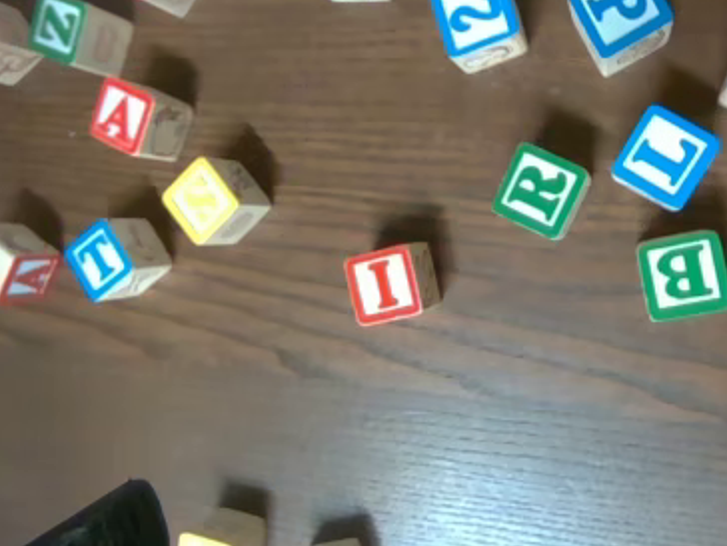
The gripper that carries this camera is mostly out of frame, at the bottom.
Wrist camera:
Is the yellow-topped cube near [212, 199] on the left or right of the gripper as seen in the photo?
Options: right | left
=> left
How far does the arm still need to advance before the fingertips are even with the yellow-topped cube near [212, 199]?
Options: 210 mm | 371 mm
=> 210 mm
